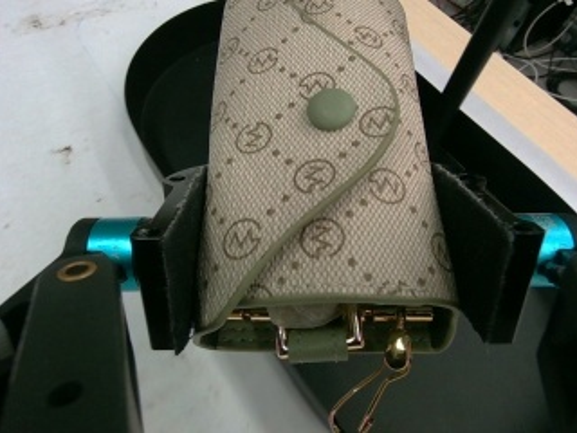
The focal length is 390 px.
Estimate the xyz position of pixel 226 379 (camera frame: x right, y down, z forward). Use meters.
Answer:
(-0.027, 0.070, 0.168)

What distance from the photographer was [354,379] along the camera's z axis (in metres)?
0.171

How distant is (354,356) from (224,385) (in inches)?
2.29

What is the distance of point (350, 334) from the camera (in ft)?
0.305

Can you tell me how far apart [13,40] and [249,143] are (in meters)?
0.258

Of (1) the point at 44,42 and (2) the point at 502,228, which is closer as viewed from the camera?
(2) the point at 502,228

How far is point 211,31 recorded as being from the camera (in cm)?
25.9

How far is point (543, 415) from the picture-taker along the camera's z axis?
168 mm

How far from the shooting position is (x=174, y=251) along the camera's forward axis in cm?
8.1

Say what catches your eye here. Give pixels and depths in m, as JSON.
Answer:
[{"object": "pouch", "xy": [316, 170], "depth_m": 0.091}]

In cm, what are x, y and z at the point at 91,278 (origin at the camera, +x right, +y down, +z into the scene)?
(-3.4, 1.1, 6.7)

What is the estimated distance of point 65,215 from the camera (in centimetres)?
20.0

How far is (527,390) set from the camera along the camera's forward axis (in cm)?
17.2

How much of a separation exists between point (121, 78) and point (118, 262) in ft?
0.686

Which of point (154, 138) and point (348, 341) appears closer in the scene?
point (348, 341)

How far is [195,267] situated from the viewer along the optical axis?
9.5 cm

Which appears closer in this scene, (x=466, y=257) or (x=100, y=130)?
(x=466, y=257)

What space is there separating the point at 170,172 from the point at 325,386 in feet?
0.442
